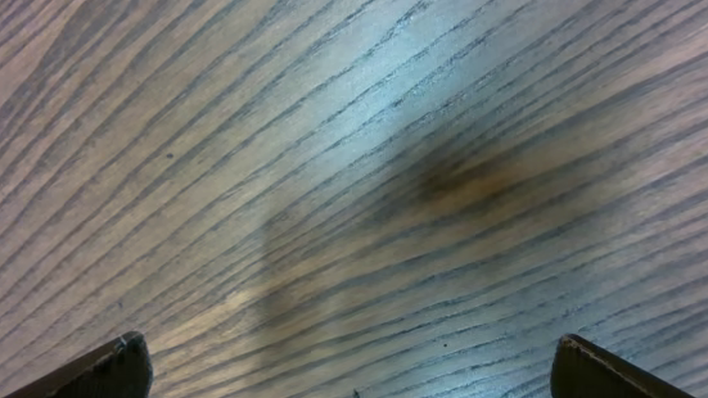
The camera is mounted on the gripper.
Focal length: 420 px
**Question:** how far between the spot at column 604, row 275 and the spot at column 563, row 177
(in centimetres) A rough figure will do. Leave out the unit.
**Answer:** 3

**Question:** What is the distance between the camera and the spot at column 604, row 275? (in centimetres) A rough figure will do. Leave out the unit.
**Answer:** 13

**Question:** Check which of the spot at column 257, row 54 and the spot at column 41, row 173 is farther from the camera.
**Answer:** spot at column 41, row 173

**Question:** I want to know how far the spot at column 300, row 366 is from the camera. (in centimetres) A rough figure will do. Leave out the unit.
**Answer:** 15

